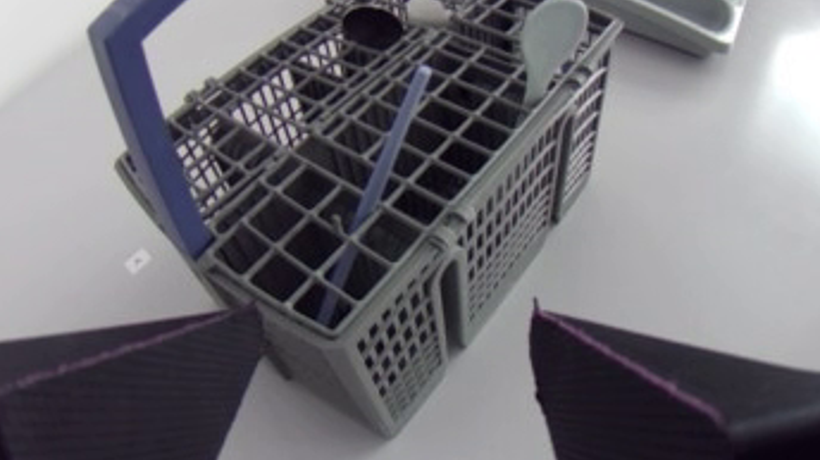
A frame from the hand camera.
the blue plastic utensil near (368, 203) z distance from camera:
182 mm
